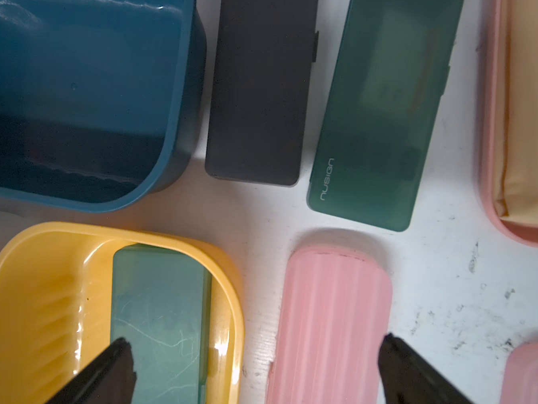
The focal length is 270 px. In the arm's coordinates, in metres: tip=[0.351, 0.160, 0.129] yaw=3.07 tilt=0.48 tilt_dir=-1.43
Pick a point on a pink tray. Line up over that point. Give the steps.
Pink tray: pixel (532, 236)
Spot straight below the gripper: (273, 267)
Gap right in the picture ≈ 0.176 m
Gap up in the picture ≈ 0.029 m
Picture right, in the arm's axes = (cos(yaw), sin(yaw)) = (cos(3.07), sin(3.07)) = (-0.997, 0.072)
Picture up, in the arm's axes = (-sin(yaw), cos(yaw)) = (-0.072, -0.997)
Move = gap right · picture right + gap up · picture up = 0.176 · (-0.997, 0.072) + 0.029 · (-0.072, -0.997) = (-0.178, -0.016) m
Goal = tip + move = (0.351, 0.160) + (-0.178, -0.016) = (0.173, 0.144) m
Distance to move = √((-0.178)² + (-0.016)²) = 0.179 m
Lined up to begin with (within 0.02 m)? 0.179 ≥ 0.02, so no
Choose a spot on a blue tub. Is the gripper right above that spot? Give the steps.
Blue tub: pixel (36, 64)
Spot straight below the gripper: (273, 267)
Gap right in the picture ≈ -0.200 m
Gap up in the picture ≈ 0.155 m
Picture right, in the arm's axes = (cos(yaw), sin(yaw)) = (cos(3.07), sin(3.07)) = (-0.997, 0.072)
Picture up, in the arm's axes = (-sin(yaw), cos(yaw)) = (-0.072, -0.997)
Move = gap right · picture right + gap up · picture up = -0.200 · (-0.997, 0.072) + 0.155 · (-0.072, -0.997) = (0.188, -0.169) m
Goal = tip + move = (0.351, 0.160) + (0.188, -0.169) = (0.539, -0.009) m
Distance to move = √(0.188² + (-0.169)²) = 0.253 m
Lined up (within 0.02 m)? 0.253 ≥ 0.02, so no
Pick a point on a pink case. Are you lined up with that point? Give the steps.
Pink case: pixel (324, 381)
Spot straight below the gripper: (273, 267)
Gap right in the picture ≈ 0.038 m
Gap up in the picture ≈ -0.073 m
Picture right, in the arm's axes = (cos(yaw), sin(yaw)) = (cos(3.07), sin(3.07)) = (-0.997, 0.072)
Picture up, in the arm's axes = (-sin(yaw), cos(yaw)) = (-0.072, -0.997)
Move = gap right · picture right + gap up · picture up = 0.038 · (-0.997, 0.072) + (-0.073) · (-0.072, -0.997) = (-0.033, 0.076) m
Goal = tip + move = (0.351, 0.160) + (-0.033, 0.076) = (0.318, 0.236) m
Distance to move = √((-0.033)² + 0.076²) = 0.083 m
Lined up (within 0.02 m)? 0.083 ≥ 0.02, so no
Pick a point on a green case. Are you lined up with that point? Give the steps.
Green case: pixel (391, 73)
Spot straight below the gripper: (273, 267)
Gap right in the picture ≈ 0.078 m
Gap up in the picture ≈ 0.130 m
Picture right, in the arm's axes = (cos(yaw), sin(yaw)) = (cos(3.07), sin(3.07)) = (-0.997, 0.072)
Picture up, in the arm's axes = (-sin(yaw), cos(yaw)) = (-0.072, -0.997)
Move = gap right · picture right + gap up · picture up = 0.078 · (-0.997, 0.072) + 0.130 · (-0.072, -0.997) = (-0.087, -0.124) m
Goal = tip + move = (0.351, 0.160) + (-0.087, -0.124) = (0.264, 0.036) m
Distance to move = √((-0.087)² + (-0.124)²) = 0.151 m
Lined up (within 0.02 m)? 0.151 ≥ 0.02, so no
